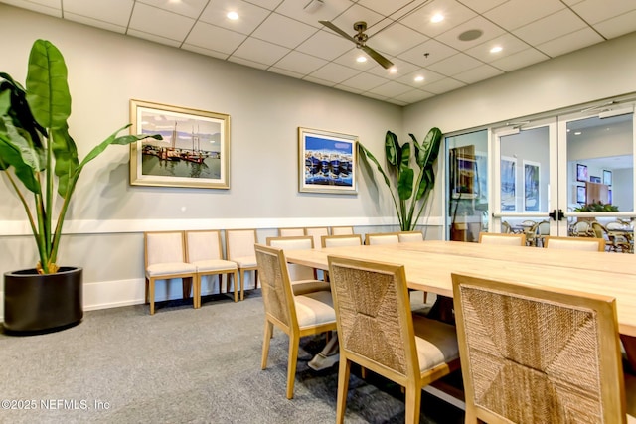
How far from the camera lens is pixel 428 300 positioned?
4.06 m

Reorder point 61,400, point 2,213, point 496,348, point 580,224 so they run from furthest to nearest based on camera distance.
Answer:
point 580,224 > point 2,213 > point 61,400 > point 496,348

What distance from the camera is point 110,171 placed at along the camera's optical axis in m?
3.74

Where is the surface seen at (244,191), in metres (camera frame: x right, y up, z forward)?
(-1.02, 0.29, 4.60)

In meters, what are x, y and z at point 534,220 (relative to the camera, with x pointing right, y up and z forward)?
(3.07, -0.13, 4.70)

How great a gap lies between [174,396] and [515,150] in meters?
5.26

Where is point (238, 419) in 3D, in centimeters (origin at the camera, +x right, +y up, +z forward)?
(-41, -107, 171)

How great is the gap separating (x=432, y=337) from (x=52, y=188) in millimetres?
3582

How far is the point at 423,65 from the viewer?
4539mm

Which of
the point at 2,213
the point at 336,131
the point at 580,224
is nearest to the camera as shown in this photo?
the point at 2,213

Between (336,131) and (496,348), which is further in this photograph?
(336,131)

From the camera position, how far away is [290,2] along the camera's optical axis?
3.16 meters

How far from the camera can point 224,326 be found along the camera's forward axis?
10.4ft

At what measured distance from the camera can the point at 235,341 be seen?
278 centimetres

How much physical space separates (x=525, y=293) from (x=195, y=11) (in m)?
3.73

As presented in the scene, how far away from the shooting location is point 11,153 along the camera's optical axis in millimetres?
2826

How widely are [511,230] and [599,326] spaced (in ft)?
15.5

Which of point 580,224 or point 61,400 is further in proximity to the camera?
point 580,224

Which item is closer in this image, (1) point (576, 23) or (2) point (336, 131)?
(1) point (576, 23)

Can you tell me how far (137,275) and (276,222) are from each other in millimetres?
1886

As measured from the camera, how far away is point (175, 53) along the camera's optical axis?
13.5ft

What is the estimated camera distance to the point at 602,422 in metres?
0.88

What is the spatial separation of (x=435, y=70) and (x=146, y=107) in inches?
153
